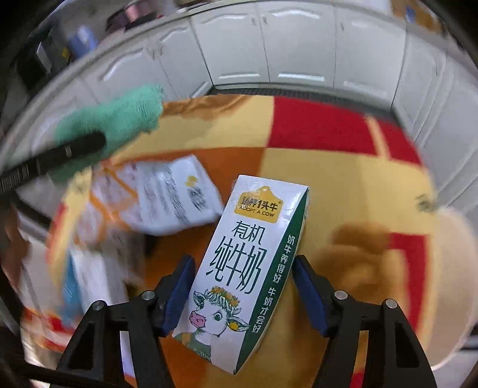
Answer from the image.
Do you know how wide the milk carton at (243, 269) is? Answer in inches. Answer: 1.8 in
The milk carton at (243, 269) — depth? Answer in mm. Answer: 92 mm
